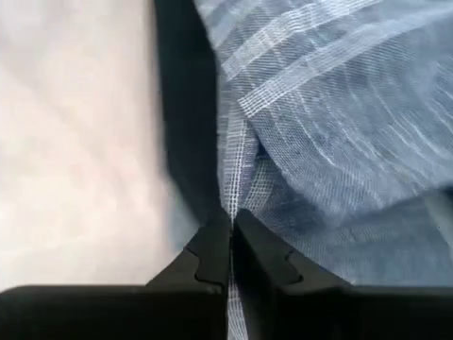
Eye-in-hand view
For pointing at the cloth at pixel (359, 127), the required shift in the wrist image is up.
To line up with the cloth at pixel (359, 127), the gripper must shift right.
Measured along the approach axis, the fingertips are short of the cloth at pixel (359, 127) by 2.1 cm.
